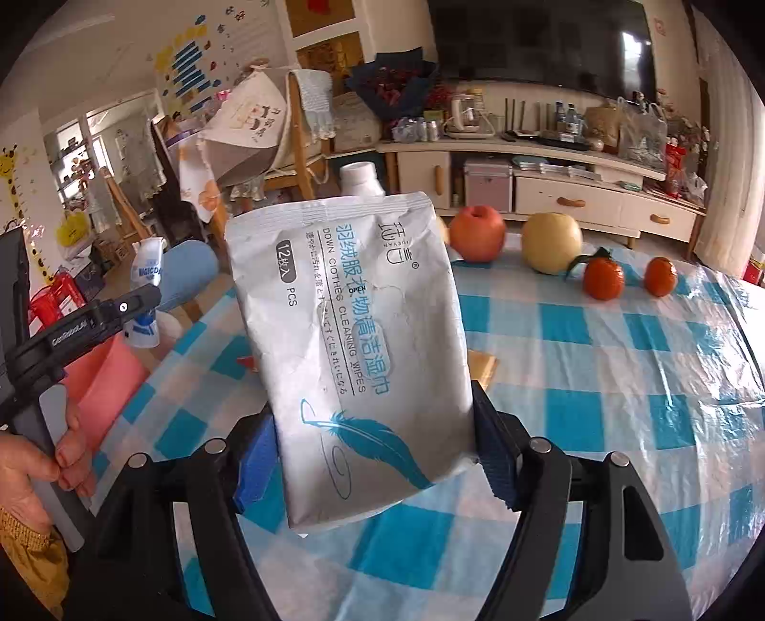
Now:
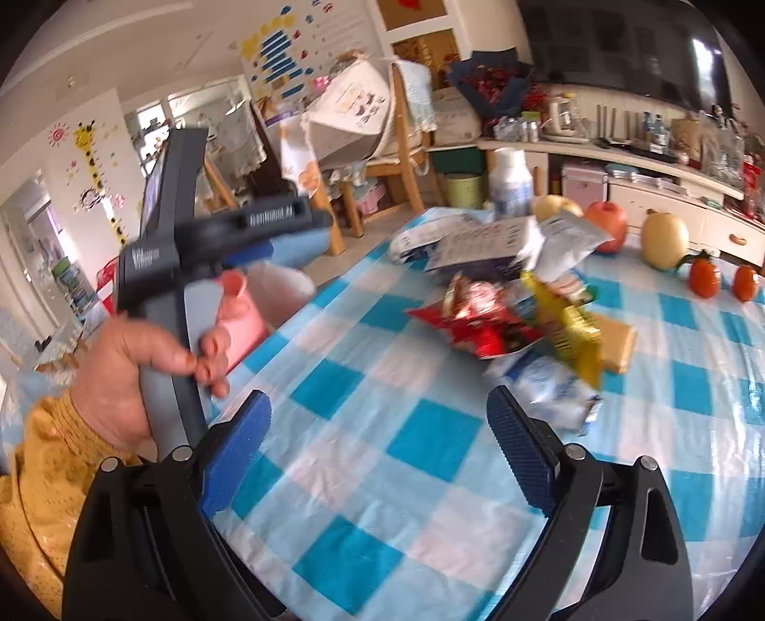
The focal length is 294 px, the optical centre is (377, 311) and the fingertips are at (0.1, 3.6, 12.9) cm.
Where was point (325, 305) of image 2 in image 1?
[185, 350]
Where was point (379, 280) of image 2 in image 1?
[235, 319]
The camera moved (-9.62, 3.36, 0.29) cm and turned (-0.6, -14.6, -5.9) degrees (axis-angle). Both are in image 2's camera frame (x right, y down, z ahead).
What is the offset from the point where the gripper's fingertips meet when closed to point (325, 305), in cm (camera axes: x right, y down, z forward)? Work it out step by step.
In image 1: (185, 350)
Lens distortion: too large to triangulate
Estimated depth: about 36.6 cm
Right of the camera: about -6.6 cm
Down from the camera: about -0.9 cm
Offset = (right, down, depth) - fingertips = (-6.6, -0.9, 36.6) - (0.1, 3.6, 12.9) = (-6.7, -4.5, 23.7) cm
Would closing now pinch that exact spot? no
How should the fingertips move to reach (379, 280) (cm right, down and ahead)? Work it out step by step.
In image 1: (235, 319)
Lens distortion: too large to triangulate
Estimated depth: about 38.5 cm
Right of the camera: about 0.2 cm
Down from the camera: about -4.2 cm
Offset = (right, down, depth) - fingertips = (0.2, -4.2, 38.5) - (0.1, 3.6, 12.9) = (0.1, -7.8, 25.6) cm
Would closing now pinch that exact spot? no
